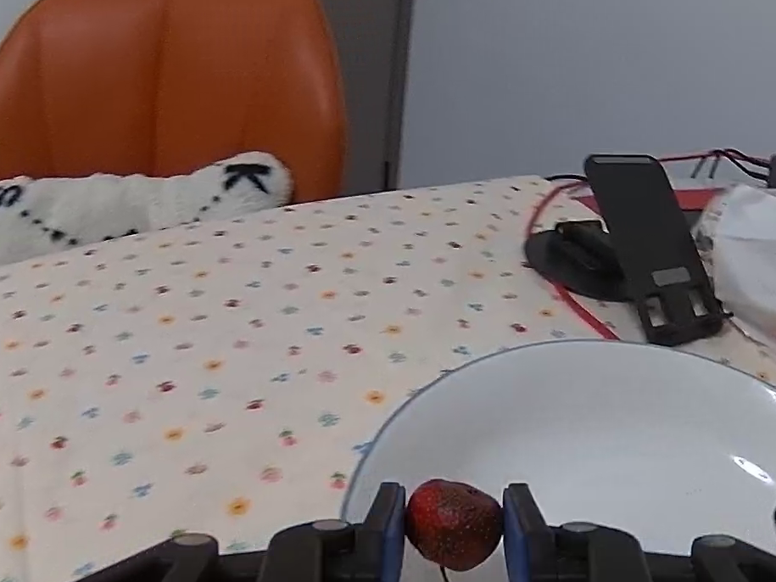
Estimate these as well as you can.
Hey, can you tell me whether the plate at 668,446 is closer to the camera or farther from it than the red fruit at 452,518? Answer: farther
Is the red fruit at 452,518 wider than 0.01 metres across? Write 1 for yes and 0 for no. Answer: 1
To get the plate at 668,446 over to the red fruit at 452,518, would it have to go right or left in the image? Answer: left
